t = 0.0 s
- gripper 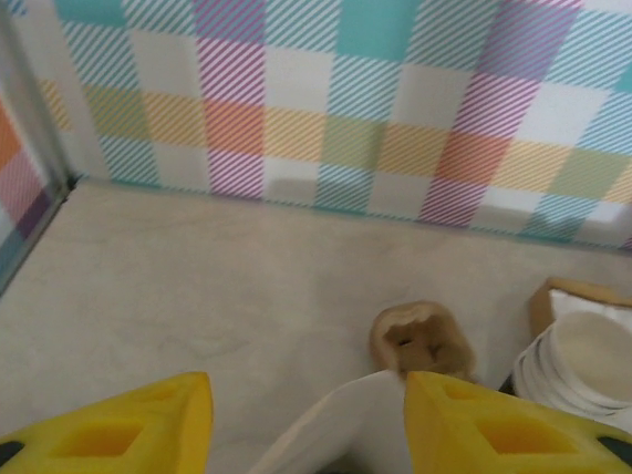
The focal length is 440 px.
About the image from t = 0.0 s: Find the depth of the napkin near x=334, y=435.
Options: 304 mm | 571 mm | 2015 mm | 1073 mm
304 mm

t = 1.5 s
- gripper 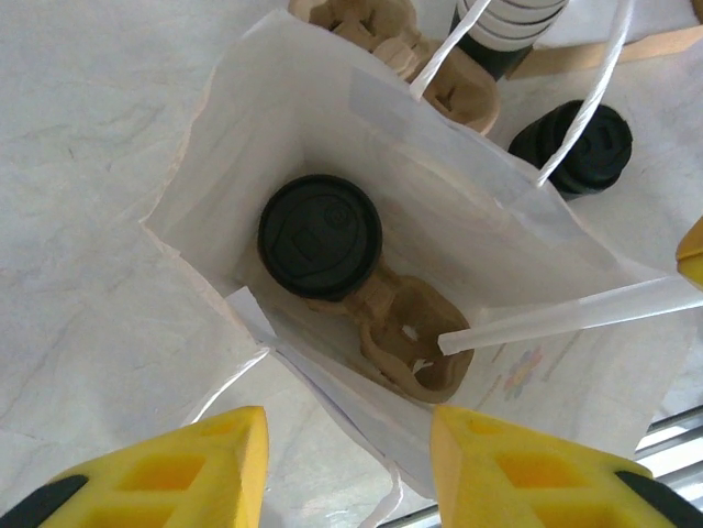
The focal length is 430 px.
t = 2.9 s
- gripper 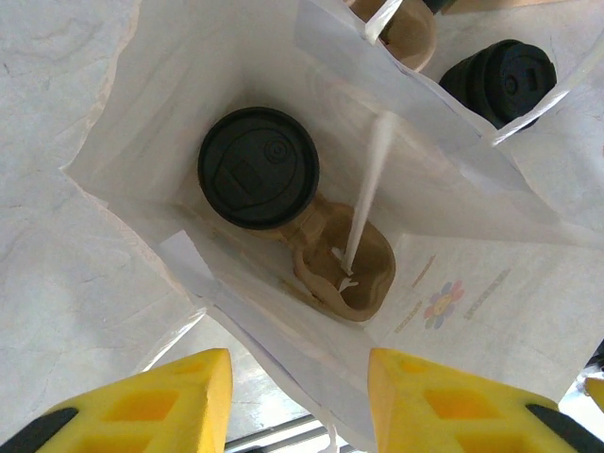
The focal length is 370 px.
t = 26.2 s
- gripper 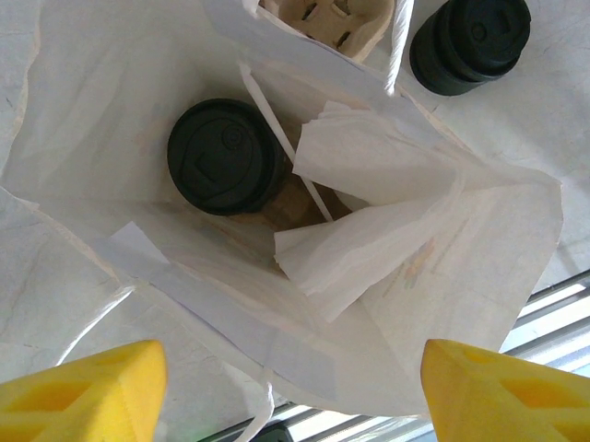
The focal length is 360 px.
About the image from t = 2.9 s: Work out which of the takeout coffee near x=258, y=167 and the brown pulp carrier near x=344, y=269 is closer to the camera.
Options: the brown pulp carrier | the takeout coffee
the takeout coffee

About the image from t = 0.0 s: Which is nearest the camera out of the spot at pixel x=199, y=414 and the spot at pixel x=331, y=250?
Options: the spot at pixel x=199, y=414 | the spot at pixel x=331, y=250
the spot at pixel x=199, y=414

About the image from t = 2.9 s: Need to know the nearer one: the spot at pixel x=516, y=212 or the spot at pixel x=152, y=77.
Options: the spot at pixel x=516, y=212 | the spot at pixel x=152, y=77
the spot at pixel x=152, y=77

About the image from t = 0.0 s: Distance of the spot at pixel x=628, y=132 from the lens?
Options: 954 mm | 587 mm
587 mm

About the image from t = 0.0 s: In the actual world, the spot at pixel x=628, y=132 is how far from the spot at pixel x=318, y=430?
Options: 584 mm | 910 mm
584 mm

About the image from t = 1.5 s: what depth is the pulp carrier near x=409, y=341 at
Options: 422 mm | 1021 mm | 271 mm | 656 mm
422 mm

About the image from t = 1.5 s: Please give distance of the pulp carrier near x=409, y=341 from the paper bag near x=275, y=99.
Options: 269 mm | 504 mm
269 mm

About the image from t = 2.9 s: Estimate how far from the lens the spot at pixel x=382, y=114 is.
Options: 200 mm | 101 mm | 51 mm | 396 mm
200 mm

